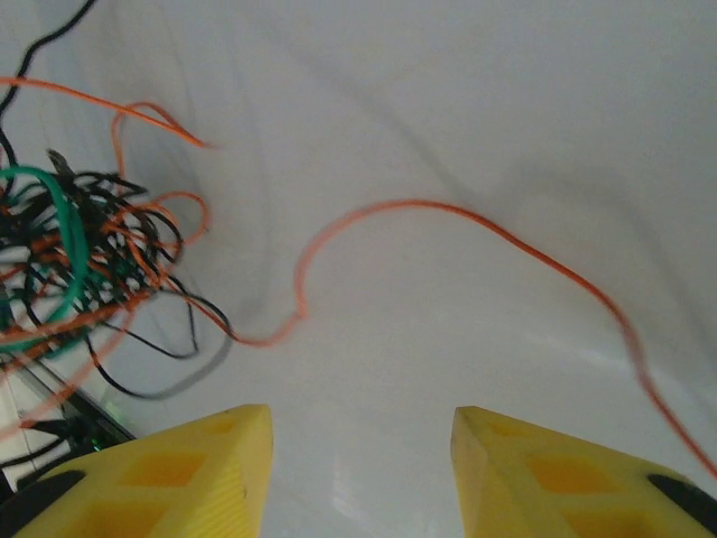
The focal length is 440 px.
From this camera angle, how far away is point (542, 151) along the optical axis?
0.11m

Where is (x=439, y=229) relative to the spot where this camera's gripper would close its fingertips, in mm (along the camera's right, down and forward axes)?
(23, -45, 35)

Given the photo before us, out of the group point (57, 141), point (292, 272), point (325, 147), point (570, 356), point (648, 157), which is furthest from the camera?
point (57, 141)

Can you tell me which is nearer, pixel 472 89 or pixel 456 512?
pixel 472 89

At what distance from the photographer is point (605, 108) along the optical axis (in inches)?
3.79

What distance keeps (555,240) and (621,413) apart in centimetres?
4.8

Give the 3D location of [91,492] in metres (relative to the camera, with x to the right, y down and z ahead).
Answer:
(-0.036, 0.031, 0.060)

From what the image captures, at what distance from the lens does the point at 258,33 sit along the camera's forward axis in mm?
151

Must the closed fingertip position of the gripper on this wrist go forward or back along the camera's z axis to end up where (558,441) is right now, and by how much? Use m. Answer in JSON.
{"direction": "back", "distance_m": 0.020}

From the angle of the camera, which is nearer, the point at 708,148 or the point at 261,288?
the point at 708,148

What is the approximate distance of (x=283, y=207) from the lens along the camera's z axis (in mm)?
166

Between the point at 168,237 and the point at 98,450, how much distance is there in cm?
24.3

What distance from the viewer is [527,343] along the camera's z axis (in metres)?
0.12

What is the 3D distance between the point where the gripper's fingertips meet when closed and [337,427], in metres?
0.10

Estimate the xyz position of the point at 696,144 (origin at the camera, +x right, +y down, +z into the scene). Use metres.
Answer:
(0.069, -0.025, 0.089)

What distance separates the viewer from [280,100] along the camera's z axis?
0.501ft

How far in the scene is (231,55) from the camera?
0.16 m

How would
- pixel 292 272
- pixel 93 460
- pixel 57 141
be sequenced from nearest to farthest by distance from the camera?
1. pixel 93 460
2. pixel 292 272
3. pixel 57 141

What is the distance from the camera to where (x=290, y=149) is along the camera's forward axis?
0.16m

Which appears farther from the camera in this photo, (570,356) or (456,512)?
(456,512)

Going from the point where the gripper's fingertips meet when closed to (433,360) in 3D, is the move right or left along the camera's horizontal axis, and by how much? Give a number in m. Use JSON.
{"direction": "right", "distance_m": 0.024}

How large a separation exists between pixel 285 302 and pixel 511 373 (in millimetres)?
93

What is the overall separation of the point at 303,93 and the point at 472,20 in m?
0.06

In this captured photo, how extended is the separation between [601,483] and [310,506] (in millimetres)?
181

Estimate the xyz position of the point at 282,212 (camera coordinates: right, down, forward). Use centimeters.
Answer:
(-2.8, -2.1, 16.7)

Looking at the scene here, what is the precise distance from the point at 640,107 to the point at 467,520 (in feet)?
0.30

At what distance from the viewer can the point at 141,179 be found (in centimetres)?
22.4
